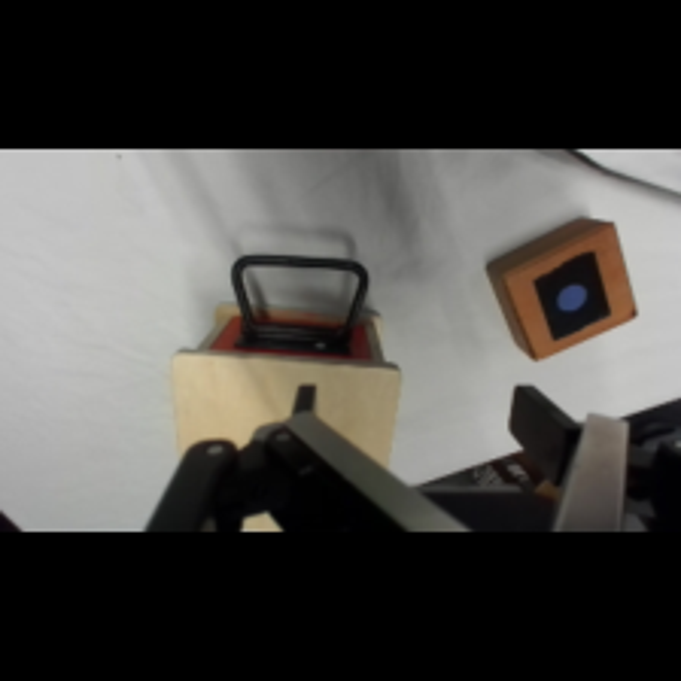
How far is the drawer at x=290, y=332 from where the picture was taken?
about 28.4 cm

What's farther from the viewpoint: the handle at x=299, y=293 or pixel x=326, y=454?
the handle at x=299, y=293

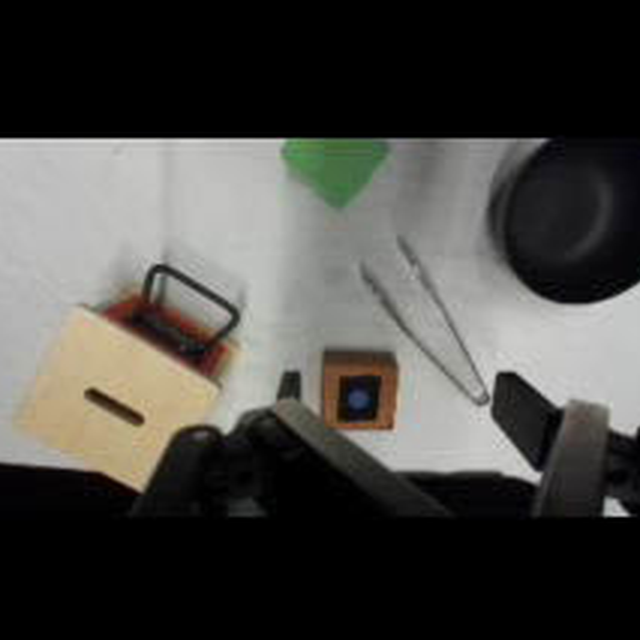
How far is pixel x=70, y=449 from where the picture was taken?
about 36.8 cm

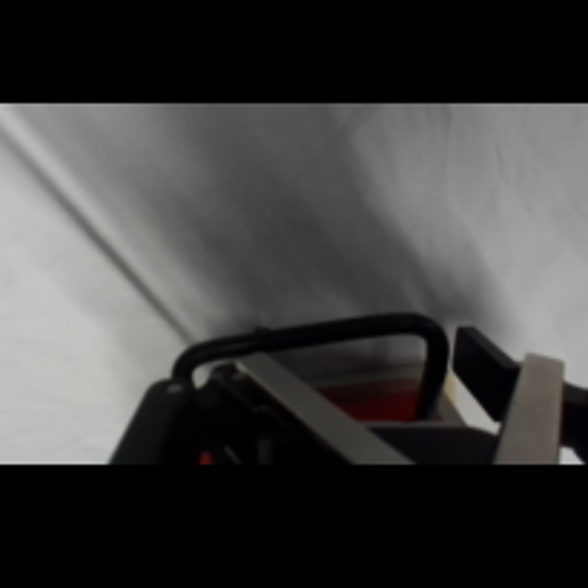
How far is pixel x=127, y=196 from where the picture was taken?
about 15.3 cm

